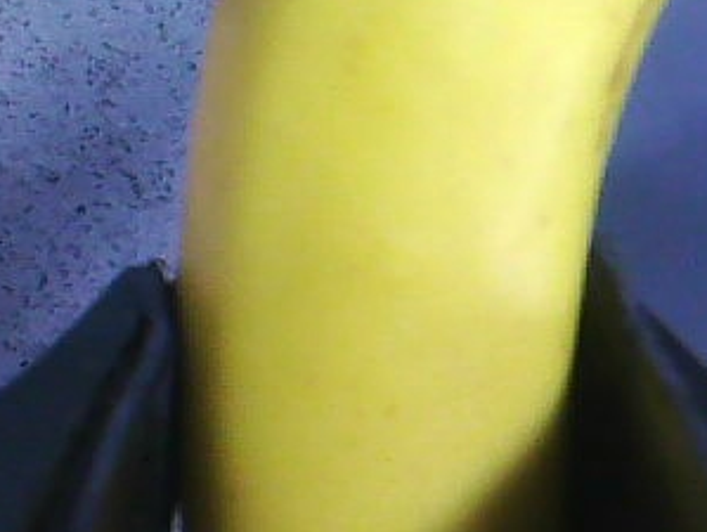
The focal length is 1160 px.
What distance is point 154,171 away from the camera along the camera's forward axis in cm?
31.7

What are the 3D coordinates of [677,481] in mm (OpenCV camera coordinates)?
(25, 16, 90)

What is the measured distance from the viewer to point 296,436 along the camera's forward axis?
10.2 centimetres

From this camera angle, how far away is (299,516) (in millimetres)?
104

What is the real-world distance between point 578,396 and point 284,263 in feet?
0.107

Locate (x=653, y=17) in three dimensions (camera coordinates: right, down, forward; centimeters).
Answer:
(2.8, -2.3, 10.3)

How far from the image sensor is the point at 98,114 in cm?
31.5

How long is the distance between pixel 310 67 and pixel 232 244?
0.058 ft

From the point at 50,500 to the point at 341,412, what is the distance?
27mm

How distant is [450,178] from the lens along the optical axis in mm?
95

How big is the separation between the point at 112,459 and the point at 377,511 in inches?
0.94

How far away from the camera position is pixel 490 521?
106 millimetres

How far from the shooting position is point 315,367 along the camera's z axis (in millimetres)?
100

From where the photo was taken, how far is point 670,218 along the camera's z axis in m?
1.220

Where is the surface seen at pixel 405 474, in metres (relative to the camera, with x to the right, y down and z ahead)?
(0.004, 0.017, 0.102)

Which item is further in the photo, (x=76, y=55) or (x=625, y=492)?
(x=76, y=55)

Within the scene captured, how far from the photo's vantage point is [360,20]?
9.2cm

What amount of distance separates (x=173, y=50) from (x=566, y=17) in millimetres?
254

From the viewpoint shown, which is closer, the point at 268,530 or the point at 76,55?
the point at 268,530
